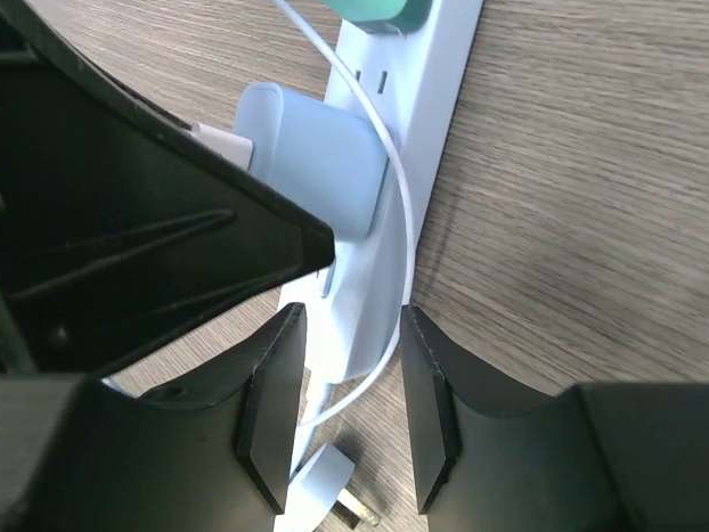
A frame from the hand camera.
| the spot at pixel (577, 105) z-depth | 14.0 cm. |
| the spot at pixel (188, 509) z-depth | 5.8 cm. |
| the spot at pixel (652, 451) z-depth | 3.1 cm. |
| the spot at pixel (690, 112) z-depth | 12.1 cm. |
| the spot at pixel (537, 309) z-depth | 14.7 cm. |
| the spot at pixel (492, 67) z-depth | 15.7 cm. |
